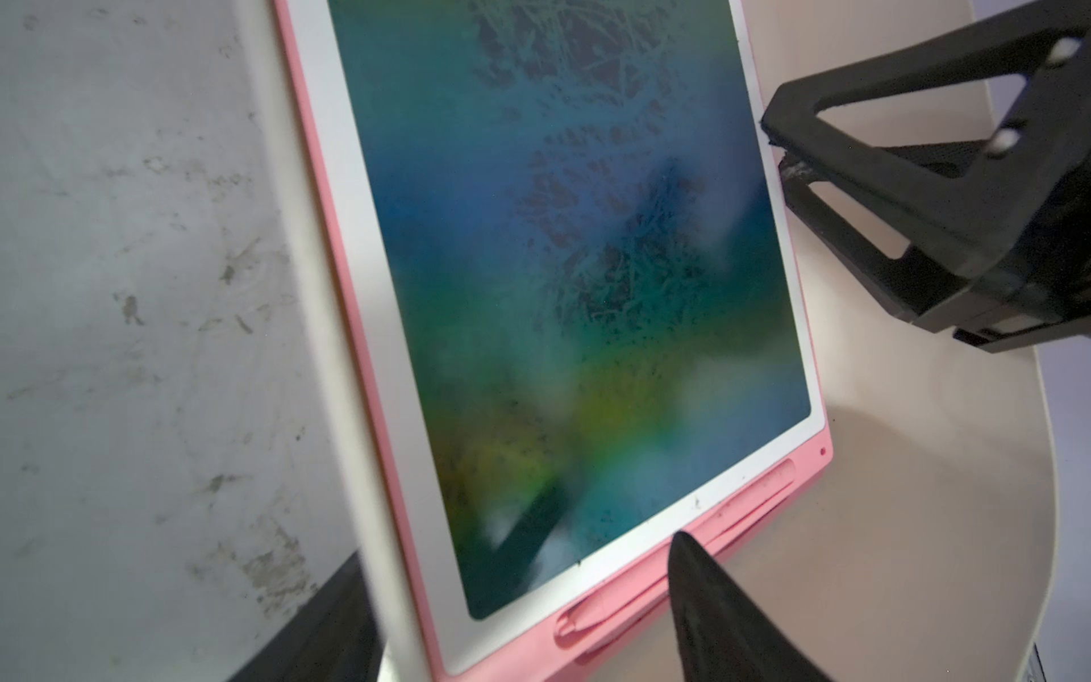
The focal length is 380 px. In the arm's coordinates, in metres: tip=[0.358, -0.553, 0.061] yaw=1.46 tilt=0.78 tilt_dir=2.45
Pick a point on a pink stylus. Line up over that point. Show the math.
Pink stylus: pixel (614, 602)
Spot straight below the gripper: (534, 547)
Offset right in the image ≈ 0.026 m
Offset up in the image ≈ -0.018 m
Image right, in the arm's axes = (cos(yaw), sin(yaw)) = (cos(1.46), sin(1.46)) = (0.111, 0.994)
Image up, in the arm's axes = (-sin(yaw), cos(yaw)) = (-0.994, 0.111)
Move = offset right × image right + offset up × image up = 0.026 × (0.111, 0.994) + (-0.018) × (-0.994, 0.111) = (0.021, 0.024) m
Goal = tip + move = (0.358, -0.553) + (0.021, 0.024) = (0.379, -0.529) m
Length of the move = √(0.021² + 0.024²) = 0.032 m
Already lined up (within 0.02 m)? 0.032 ≥ 0.02, so no
